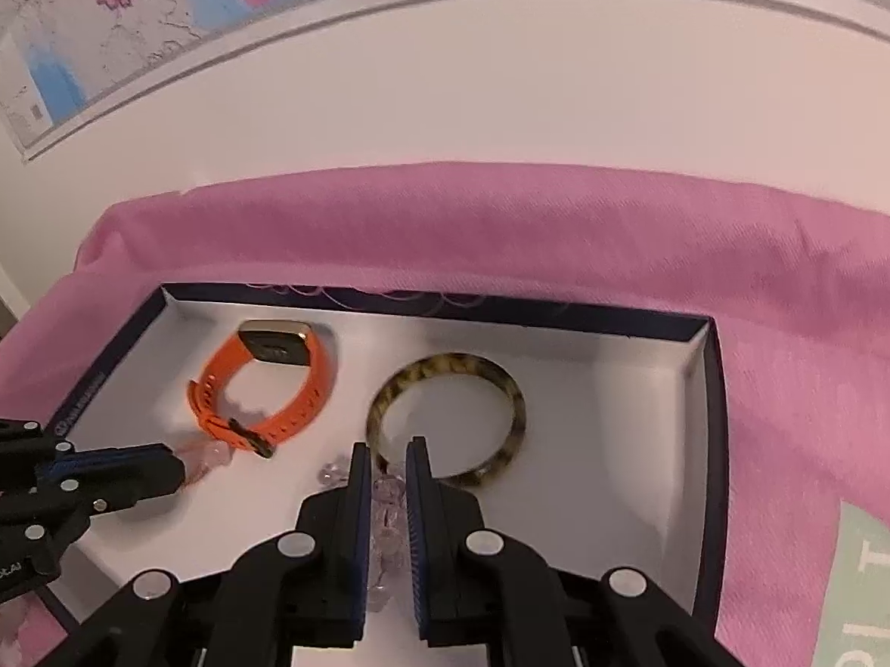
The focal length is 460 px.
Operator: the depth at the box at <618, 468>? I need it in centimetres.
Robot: 14.4 centimeters.
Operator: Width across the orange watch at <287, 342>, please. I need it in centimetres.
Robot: 6.5 centimeters.
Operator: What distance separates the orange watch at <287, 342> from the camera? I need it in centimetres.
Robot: 21.4 centimeters.
